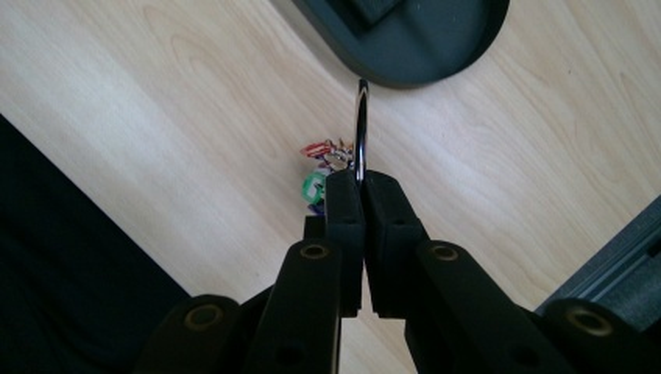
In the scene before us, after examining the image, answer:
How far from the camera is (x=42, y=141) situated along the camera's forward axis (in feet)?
0.878

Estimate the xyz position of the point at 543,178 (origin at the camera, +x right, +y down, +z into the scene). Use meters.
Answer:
(0.201, -0.008, 0.317)

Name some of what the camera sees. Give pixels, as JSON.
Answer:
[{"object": "thin metal ring", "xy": [360, 123]}, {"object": "charms", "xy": [325, 167]}]

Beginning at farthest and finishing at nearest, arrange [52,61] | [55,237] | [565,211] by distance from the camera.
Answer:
[565,211] > [55,237] > [52,61]

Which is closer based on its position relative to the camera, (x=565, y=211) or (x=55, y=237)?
(x=55, y=237)

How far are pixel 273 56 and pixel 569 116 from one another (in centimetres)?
27.5

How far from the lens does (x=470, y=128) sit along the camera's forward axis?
30.4 centimetres

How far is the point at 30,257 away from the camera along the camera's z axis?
11.33 inches

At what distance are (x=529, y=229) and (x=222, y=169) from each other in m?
0.289

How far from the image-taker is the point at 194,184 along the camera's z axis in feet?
0.931

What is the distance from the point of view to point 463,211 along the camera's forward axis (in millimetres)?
312

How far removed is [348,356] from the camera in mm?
316

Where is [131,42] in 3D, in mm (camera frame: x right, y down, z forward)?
(-157, -114, 267)

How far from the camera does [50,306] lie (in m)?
0.297

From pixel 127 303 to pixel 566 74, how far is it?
448 millimetres

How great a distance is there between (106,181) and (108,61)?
9.6 cm

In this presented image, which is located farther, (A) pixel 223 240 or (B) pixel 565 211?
(B) pixel 565 211

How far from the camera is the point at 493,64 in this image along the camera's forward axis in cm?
30.0
